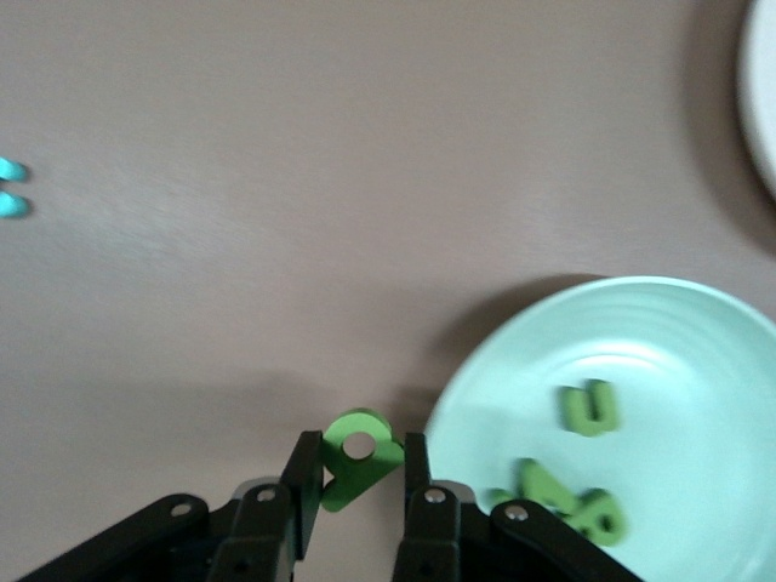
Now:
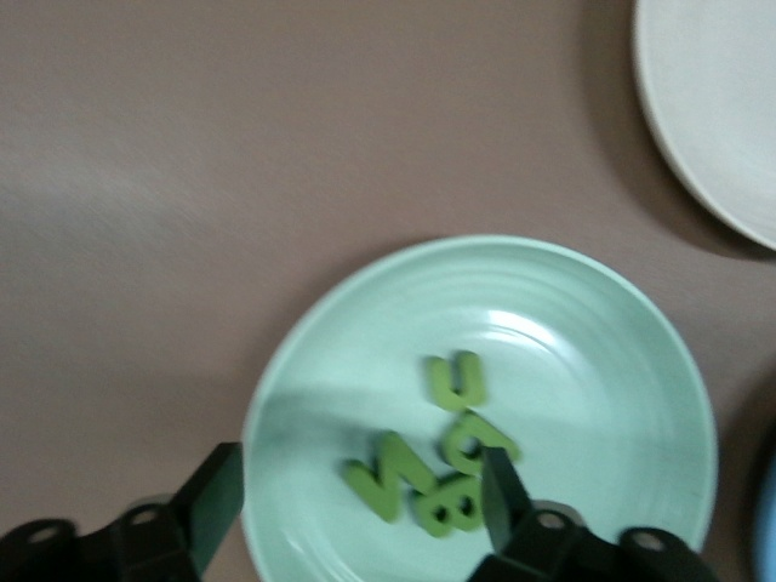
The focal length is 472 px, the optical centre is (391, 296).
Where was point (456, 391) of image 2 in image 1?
[591, 417]
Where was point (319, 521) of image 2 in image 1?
hidden
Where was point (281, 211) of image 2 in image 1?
[420, 262]
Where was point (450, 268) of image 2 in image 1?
[585, 306]
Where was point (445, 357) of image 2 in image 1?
[578, 386]
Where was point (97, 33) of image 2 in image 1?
[246, 110]
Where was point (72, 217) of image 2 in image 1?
[229, 280]
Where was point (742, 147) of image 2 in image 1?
out of view
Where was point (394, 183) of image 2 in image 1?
[520, 229]
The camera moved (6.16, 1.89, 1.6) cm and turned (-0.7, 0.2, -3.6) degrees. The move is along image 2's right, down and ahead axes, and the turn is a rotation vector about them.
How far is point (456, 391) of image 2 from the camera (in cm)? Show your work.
Same point in image 1: (591, 417)
Lens distortion: small
Corrected for the turn = (591, 417) rotated by (0.7, -0.2, 3.6) degrees = (581, 423)
Parallax in x = 581 - 456 = 125 px
Pixels from centre = 581 - 391 = 190 px
Depth = (focal length * move right - pixels from centre * move ahead) / parallax = (472 * 6.16 - 190 * 1.6) / 125 = (2907.52 - 304) / 125 = 2603.52 / 125 = 20.8 cm
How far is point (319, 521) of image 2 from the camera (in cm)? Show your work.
Same point in image 1: hidden, so can't triangulate
Depth by eye: about 20.4 cm
